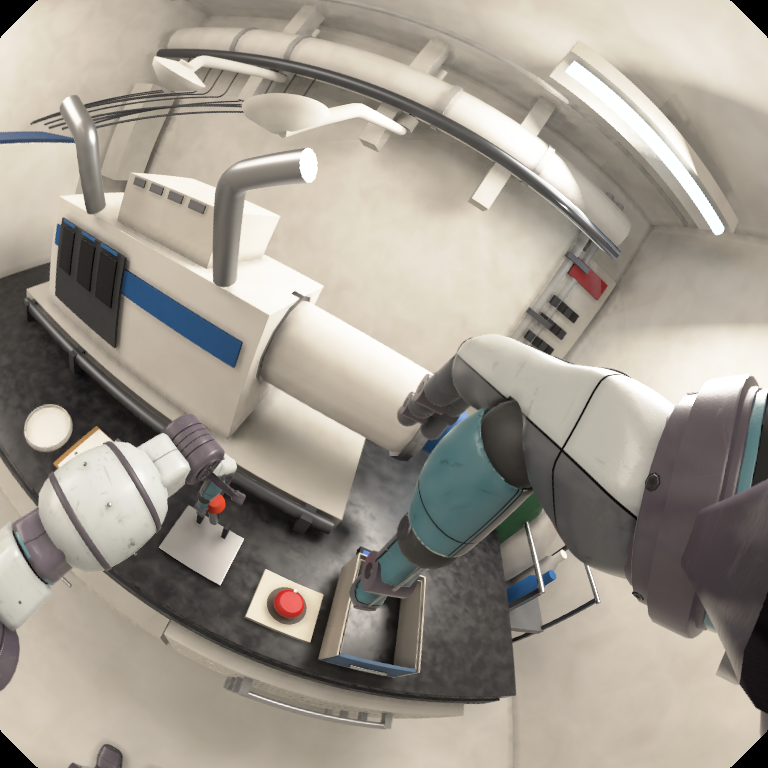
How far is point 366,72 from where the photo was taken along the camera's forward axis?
1.610 m

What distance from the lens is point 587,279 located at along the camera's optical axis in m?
2.487

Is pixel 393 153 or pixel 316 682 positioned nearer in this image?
pixel 316 682

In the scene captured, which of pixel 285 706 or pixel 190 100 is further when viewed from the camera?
pixel 190 100

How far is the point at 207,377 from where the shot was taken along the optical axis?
770mm

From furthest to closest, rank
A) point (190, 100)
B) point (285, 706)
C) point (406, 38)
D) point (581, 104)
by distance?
point (190, 100) → point (406, 38) → point (581, 104) → point (285, 706)

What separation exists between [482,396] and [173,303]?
0.841 m

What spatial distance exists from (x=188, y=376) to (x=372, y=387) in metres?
0.536

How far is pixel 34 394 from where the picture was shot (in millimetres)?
546

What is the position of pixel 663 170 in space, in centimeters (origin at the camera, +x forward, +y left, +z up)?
(106.9, -179.3, 137.0)

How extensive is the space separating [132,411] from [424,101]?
2.720 meters

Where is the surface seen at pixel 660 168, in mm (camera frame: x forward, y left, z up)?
(1078, -1778, 1385)

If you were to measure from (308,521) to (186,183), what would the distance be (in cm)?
112.1

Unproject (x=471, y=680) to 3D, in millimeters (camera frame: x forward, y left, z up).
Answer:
(623, -270, -914)

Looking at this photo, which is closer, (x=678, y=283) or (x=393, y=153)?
(x=678, y=283)

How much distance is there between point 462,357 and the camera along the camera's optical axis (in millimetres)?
144

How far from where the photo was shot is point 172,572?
0.531 m

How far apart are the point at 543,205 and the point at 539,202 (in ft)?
0.160

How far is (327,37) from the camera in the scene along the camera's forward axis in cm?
171.4

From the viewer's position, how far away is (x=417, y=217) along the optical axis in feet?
8.508

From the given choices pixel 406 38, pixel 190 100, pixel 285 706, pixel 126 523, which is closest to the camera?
pixel 126 523

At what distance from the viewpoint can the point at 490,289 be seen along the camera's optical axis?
2.807 metres

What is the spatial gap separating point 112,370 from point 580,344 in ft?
11.834
